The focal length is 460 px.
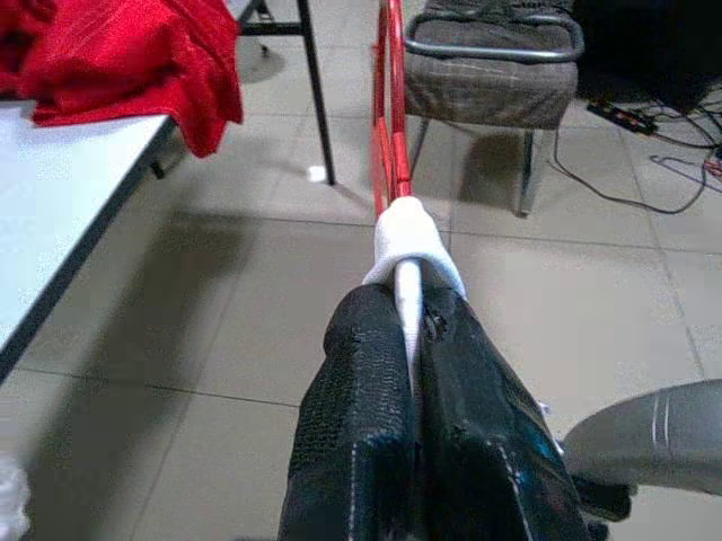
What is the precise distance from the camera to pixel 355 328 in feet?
0.24

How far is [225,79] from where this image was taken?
1.655 ft

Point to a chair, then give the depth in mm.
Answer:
(496, 56), 1064 mm

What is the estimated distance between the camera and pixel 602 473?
46.3 centimetres

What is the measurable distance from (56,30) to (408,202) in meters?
0.50

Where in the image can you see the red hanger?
[386,113]

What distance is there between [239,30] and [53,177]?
301 mm

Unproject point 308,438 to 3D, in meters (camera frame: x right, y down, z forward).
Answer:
(-0.007, 0.023, 0.061)

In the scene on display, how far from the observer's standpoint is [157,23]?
0.45 meters

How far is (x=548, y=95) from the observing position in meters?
1.05

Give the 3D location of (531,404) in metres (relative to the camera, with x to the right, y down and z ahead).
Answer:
(0.023, 0.019, 0.063)

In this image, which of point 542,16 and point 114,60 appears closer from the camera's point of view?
point 114,60

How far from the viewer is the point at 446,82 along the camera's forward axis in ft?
3.55

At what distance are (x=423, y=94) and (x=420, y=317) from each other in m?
1.14

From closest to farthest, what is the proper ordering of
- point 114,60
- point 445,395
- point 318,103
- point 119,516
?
point 445,395 → point 114,60 → point 119,516 → point 318,103

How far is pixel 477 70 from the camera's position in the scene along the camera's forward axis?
105.8cm

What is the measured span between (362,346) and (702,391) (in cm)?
43.3

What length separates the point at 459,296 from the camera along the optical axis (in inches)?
3.25

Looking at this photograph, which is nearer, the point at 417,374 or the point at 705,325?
the point at 417,374
